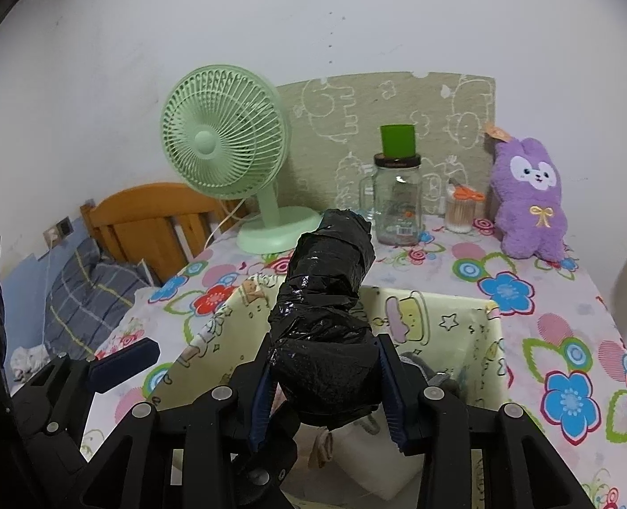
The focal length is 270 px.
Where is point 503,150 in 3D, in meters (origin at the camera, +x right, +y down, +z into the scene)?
(0.320, -0.186, 0.360)

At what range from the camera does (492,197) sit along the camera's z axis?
1.457 feet

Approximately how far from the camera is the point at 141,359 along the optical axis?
13.8cm

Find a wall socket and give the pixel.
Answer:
(60, 228)

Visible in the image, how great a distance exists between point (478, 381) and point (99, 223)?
1347mm

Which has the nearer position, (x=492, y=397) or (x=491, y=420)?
(x=491, y=420)

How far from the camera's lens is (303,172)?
576mm

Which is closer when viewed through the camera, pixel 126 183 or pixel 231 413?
pixel 231 413

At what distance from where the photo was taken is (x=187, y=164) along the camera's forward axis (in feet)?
1.254

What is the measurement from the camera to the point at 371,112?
1.508 feet

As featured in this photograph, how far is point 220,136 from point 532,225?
0.467 meters

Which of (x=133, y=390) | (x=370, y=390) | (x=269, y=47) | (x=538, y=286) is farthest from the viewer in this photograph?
(x=269, y=47)

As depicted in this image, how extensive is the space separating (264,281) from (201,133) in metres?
0.249

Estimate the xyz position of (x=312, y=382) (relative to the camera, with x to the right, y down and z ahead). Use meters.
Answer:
(-0.001, 0.045, 0.089)

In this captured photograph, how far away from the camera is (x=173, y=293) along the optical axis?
411 millimetres

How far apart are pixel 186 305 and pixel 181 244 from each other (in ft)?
1.723

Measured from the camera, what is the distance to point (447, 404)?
6.5cm

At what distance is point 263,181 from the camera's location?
39.8 centimetres
